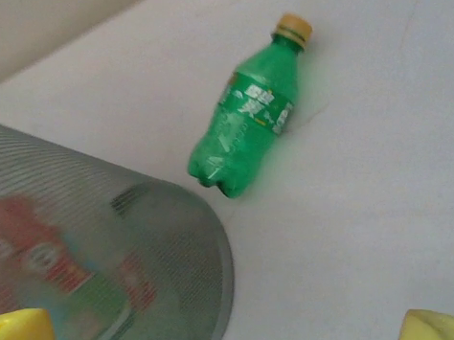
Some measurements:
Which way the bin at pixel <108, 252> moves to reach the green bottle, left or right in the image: right.
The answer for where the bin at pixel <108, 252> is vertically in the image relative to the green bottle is down.
